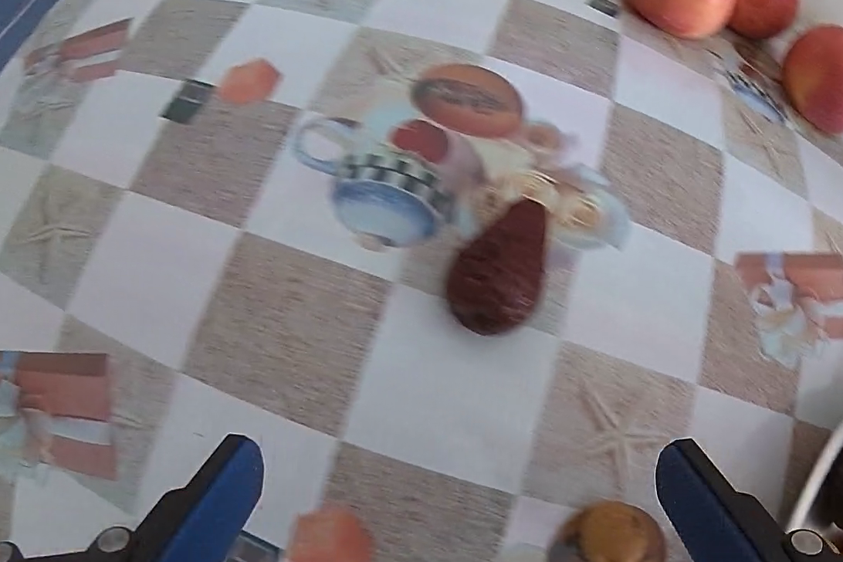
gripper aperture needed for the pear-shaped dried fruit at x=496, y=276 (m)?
0.042

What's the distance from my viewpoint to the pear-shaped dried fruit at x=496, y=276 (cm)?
15.4

